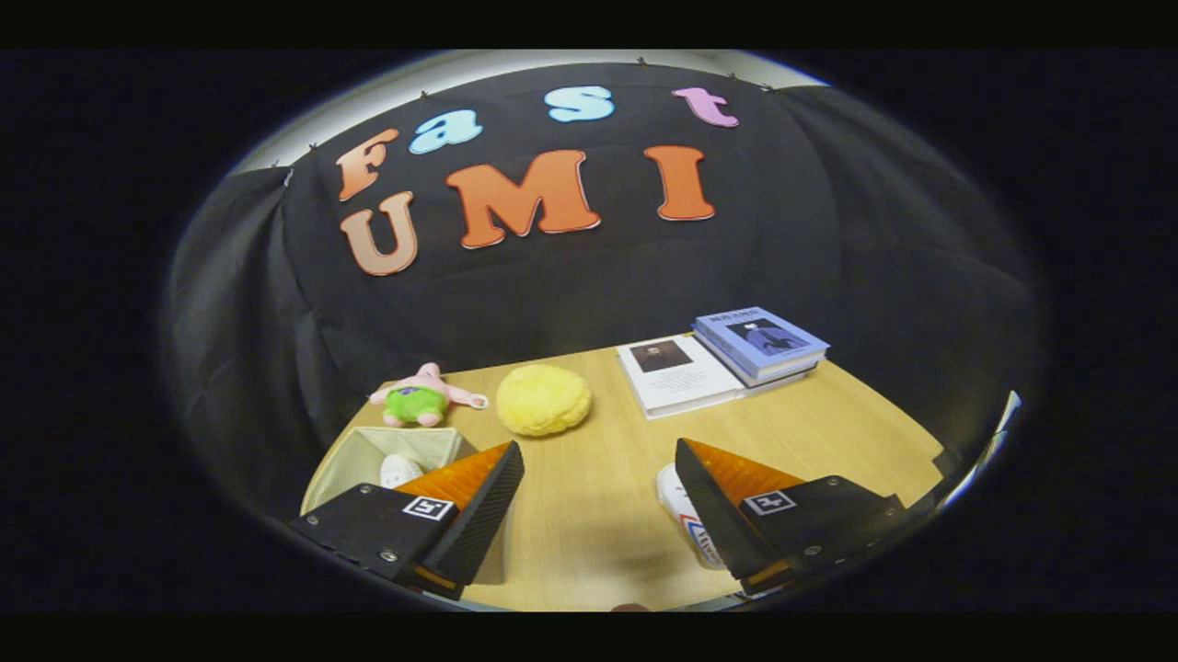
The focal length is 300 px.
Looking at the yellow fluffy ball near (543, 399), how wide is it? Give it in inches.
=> 6.2
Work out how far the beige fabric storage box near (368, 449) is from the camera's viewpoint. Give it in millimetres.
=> 303
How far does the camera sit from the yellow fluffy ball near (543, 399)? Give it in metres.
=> 0.451
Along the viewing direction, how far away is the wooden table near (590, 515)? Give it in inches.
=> 12.7
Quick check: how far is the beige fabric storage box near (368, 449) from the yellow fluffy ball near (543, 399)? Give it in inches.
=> 11.3
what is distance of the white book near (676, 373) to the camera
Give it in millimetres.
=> 582
